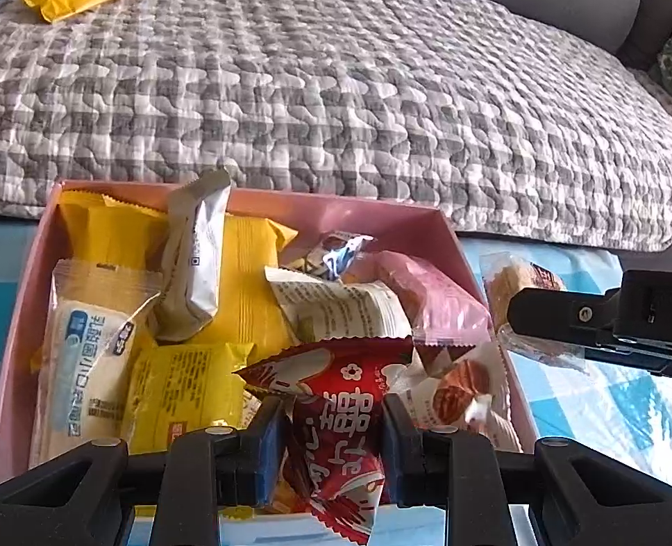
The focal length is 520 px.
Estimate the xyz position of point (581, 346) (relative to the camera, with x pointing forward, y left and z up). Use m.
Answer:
(0.162, -0.084, -0.025)

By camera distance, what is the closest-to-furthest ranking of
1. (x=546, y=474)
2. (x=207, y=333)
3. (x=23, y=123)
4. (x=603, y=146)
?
(x=546, y=474) → (x=207, y=333) → (x=23, y=123) → (x=603, y=146)

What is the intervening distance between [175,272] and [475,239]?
0.262m

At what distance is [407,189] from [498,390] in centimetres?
19.1

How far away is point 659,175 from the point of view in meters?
0.500

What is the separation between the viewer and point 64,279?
0.220m

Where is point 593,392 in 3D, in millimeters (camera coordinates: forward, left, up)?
(333, -185, -85)

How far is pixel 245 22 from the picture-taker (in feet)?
1.537

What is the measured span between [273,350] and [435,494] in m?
0.167

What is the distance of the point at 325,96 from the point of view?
1.248ft

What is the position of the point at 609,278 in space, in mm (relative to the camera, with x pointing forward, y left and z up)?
(435, -254, -4)

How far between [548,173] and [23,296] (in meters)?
0.415

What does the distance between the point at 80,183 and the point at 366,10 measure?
1.389 feet

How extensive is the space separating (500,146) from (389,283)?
0.197 m

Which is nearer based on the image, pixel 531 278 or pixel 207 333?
pixel 531 278

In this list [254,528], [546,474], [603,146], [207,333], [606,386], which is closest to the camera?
[546,474]

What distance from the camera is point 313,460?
0.444ft

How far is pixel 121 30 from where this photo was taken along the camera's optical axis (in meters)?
0.394

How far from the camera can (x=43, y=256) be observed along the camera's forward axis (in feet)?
0.820

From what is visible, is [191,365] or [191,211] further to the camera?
[191,211]

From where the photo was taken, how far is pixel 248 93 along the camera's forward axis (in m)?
0.362

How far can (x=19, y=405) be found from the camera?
19.7 cm

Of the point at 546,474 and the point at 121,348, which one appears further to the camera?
the point at 121,348
